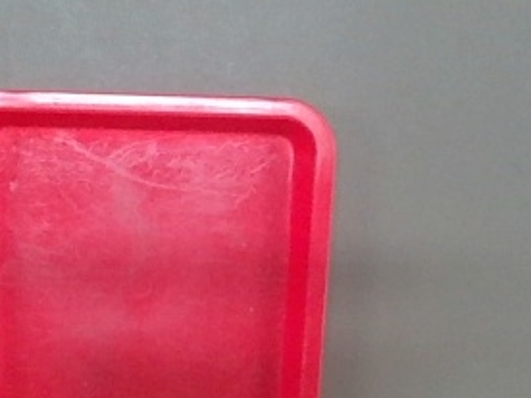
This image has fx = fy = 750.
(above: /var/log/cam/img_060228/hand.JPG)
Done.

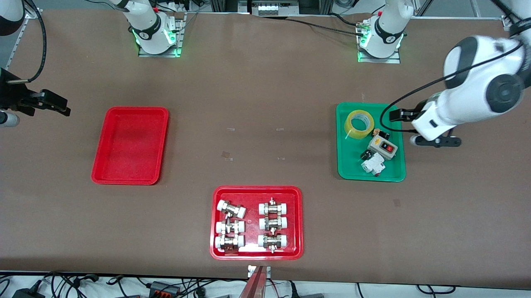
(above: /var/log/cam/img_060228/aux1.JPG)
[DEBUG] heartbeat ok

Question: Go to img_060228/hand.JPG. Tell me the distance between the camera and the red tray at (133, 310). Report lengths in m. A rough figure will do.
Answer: about 0.54 m

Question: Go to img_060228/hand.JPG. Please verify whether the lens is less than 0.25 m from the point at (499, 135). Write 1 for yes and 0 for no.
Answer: 0

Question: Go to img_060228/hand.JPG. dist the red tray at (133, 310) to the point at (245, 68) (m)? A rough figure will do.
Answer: about 0.19 m

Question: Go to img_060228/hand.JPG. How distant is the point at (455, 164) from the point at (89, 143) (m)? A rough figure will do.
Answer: about 0.26 m

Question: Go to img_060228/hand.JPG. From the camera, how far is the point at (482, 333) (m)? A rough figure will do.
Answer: about 0.58 m

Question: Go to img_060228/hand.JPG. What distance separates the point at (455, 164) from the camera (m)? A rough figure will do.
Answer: about 0.57 m

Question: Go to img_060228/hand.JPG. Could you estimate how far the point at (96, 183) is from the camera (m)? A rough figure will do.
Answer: about 0.53 m

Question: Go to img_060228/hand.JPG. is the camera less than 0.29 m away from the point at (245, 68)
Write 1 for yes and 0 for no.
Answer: 0

